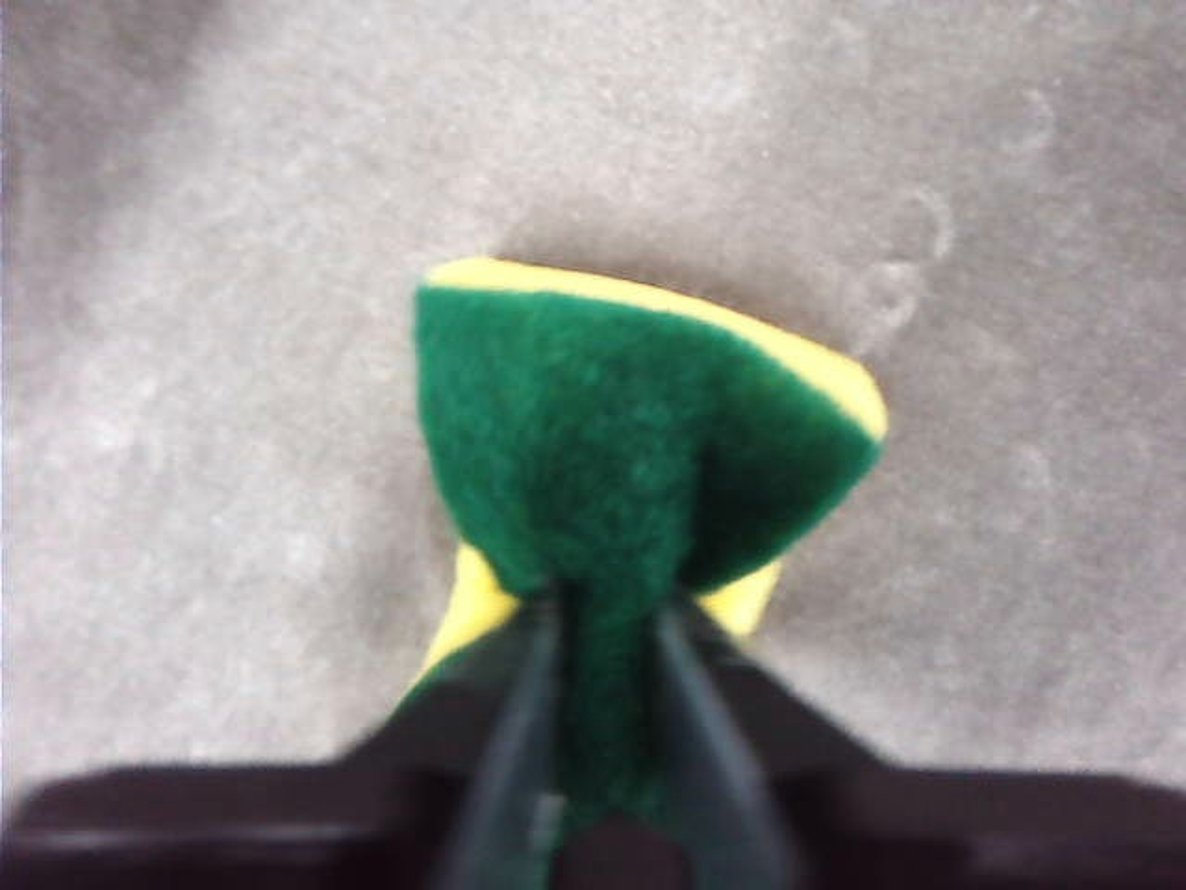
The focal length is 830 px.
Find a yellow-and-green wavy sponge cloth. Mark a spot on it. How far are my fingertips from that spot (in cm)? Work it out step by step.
Where the fingertips would meet: at (606, 603), depth ≈ 13.4 cm
Yellow-and-green wavy sponge cloth: at (636, 440), depth ≈ 11.3 cm
Forward = object depth − fingertip depth = 11.3 − 13.4 = -2.1 cm
Right of the fingertips ≈ 0.4 cm
Down from the fingertips ≈ -2.6 cm
Straight-line distance = √(forward² + right² + down²) = √((-2.1)² + 0.4² + (-2.6)²) = 3.4 cm
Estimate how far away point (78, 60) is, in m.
0.143
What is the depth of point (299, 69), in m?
0.141
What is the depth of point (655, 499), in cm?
11.3
